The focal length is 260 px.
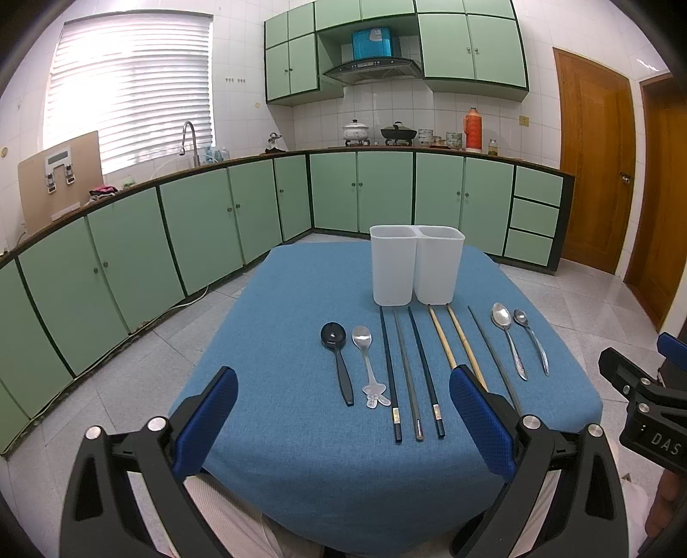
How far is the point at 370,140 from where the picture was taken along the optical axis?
221.8cm

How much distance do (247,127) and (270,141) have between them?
0.906 ft

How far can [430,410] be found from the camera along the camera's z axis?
262mm

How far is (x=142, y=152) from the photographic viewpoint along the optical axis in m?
1.235

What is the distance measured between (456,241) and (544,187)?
161.8 cm

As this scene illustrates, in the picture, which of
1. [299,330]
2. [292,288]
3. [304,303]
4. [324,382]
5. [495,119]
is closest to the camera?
[324,382]

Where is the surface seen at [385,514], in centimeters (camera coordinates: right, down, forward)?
(3.9, 21.2, 18.0)

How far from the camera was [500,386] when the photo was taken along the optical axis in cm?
27.6

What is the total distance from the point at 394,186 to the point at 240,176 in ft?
3.653

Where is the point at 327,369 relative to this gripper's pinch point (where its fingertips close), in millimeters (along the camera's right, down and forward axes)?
(-21, 64, 195)

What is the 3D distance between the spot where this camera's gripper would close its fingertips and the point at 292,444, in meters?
0.168

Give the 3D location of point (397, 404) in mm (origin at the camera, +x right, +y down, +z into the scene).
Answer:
(60, 125, 271)

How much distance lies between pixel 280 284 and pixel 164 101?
1.958 metres

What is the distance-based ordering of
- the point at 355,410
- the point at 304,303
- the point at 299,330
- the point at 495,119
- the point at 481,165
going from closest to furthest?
the point at 355,410
the point at 299,330
the point at 304,303
the point at 481,165
the point at 495,119

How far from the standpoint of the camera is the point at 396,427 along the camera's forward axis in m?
0.242

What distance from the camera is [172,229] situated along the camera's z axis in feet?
3.949

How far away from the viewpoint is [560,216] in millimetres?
1307

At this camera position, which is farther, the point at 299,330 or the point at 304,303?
the point at 304,303

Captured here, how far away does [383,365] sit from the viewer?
32.7 cm

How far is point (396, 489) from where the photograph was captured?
18.9 centimetres

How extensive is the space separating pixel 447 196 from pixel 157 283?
1945mm

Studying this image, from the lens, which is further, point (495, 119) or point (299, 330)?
point (495, 119)

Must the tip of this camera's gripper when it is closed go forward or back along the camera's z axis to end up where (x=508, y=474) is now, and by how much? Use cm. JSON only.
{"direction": "back", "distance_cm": 7.9}

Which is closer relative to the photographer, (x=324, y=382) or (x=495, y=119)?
(x=324, y=382)

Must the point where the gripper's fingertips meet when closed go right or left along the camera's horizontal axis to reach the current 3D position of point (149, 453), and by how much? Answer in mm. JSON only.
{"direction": "left", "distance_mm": 54}

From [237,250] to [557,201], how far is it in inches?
87.78

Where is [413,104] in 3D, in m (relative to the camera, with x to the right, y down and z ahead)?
(0.622, -1.671, 1.862)
